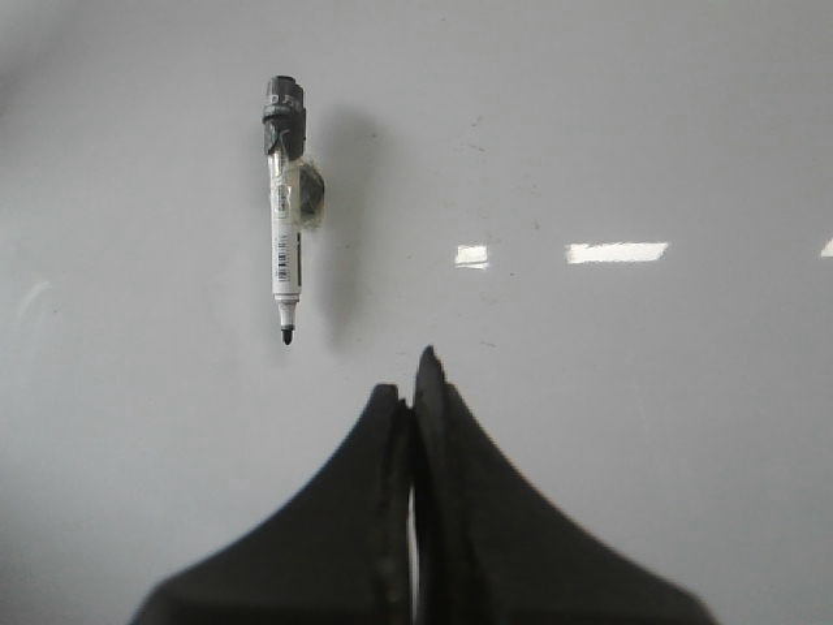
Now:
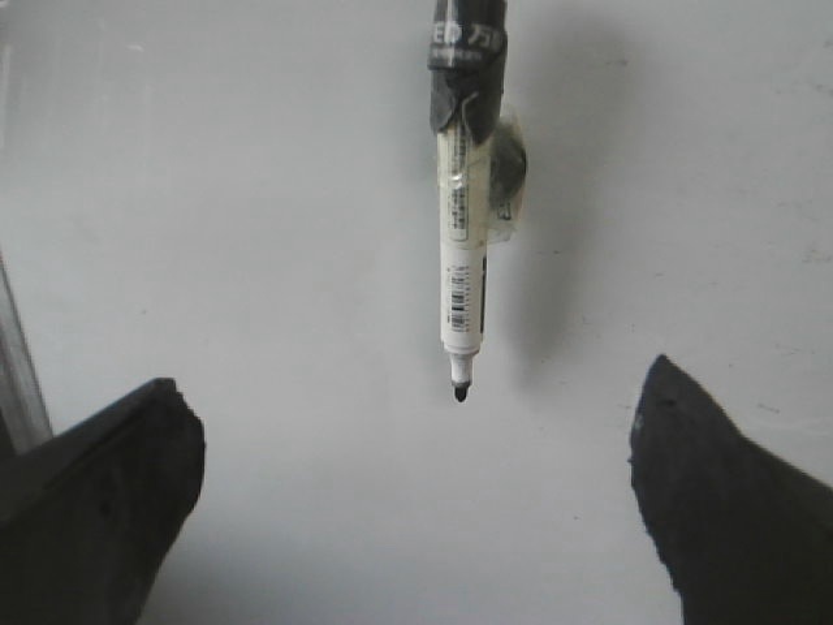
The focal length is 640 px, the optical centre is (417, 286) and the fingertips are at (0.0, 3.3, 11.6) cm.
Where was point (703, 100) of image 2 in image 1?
[419, 155]
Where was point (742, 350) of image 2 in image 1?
[465, 304]
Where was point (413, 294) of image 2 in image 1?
[255, 281]
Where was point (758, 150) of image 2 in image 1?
[450, 181]
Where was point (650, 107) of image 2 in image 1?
[391, 159]
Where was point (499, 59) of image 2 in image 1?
[300, 116]
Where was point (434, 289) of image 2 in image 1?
[268, 275]
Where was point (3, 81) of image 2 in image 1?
out of view
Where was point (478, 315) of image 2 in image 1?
[296, 272]
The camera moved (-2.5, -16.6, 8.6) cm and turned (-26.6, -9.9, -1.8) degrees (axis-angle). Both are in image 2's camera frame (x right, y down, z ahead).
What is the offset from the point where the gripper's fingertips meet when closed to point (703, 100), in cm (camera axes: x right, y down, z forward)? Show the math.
Match in image 1: (419, 155)
Lens distortion: small
Without the rotation = (419, 155) rotated by (26.6, 9.9, 1.8) degrees = (558, -222)
Parallax in y = -222 - 100 = -322 px
Pixels from centre = -222 - 286 = -508 px
Depth = (focal length * move down - pixels from centre * move ahead) / parallax = (640 * (-16.6) - (-508) * 8.6) / (-322) = (-10624 - (-4368.8)) / (-322) = -6255.2 / (-322) = 19.4 cm
Right of the camera ≈ 8.5 cm
Down from the camera ≈ -5.5 cm
From the fingertips = (right, down, depth) - fingertips = (8.5, -5.5, 19.4) - (0.0, 3.3, 11.6) = (8.5, -8.8, 7.8) cm
Is that point where the fingertips would close? no
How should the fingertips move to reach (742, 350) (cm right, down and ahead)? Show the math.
Match in image 1: (465, 304)
Lens distortion: small
Without the rotation = (465, 304) rotated by (26.6, 9.9, 1.8) degrees = (597, -14)
Parallax in y = -14 - 350 = -364 px
Pixels from centre = -14 - 286 = -300 px
Depth = (focal length * move down - pixels from centre * move ahead) / parallax = (640 * (-16.6) - (-300) * 8.6) / (-364) = (-10624 - (-2580)) / (-364) = -8044 / (-364) = 22.1 cm
Right of the camera = (x - centre x) * depth / focal length = (742 - 417) * 22.1 / 640 = 11.2 cm
Down from the camera = (y - centre y) * depth / focal length = (350 - 286) * 22.1 / 640 = 2.2 cm
From the fingertips = (right, down, depth) - fingertips = (11.2, 2.2, 22.1) - (0.0, 3.3, 11.6) = (11.2, -1.1, 10.5) cm
Is that point where the fingertips would close? no
